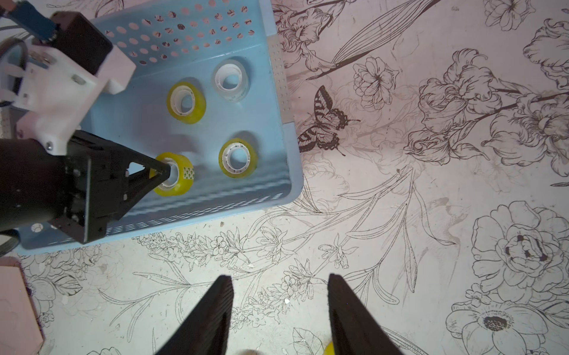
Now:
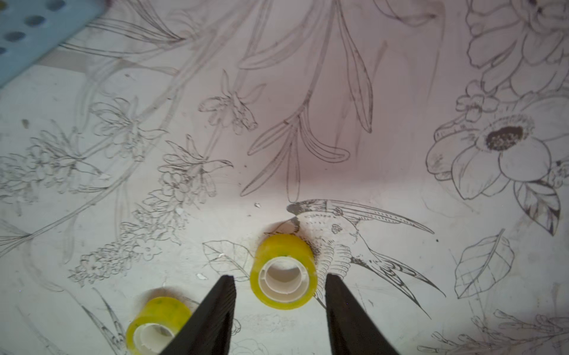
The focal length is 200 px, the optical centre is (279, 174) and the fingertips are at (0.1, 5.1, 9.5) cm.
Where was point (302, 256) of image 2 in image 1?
out of view
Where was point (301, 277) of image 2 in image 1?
out of view
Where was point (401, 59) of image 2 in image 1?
[435, 258]
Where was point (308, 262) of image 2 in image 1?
out of view
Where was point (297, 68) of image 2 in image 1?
[377, 245]
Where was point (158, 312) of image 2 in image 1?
out of view
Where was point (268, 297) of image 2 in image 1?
out of view
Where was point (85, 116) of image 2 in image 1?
[255, 231]
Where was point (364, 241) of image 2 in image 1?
out of view
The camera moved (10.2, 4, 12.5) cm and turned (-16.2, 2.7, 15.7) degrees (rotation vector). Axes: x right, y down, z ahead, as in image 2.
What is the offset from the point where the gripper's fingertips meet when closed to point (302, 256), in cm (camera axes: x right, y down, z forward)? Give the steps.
Match in image 1: out of view, so can't triangulate
Depth ~ 14.0 cm
Right of the camera ~ 1.6 cm
Down from the camera ~ 5.4 cm
Offset = (right, down, depth) - fingertips = (1.6, 5.4, 14.0) - (0.1, 5.1, 9.5) = (1.5, 0.3, 4.5) cm
Between the fingers? no
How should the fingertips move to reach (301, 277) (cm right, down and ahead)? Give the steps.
Match in image 1: out of view, so can't triangulate
Depth ~ 14.8 cm
Right of the camera ~ 1.6 cm
Down from the camera ~ 7.1 cm
Offset = (right, down, depth) - fingertips = (1.6, 7.1, 14.8) - (0.1, 5.1, 9.5) = (1.5, 2.0, 5.3) cm
Between the fingers? no
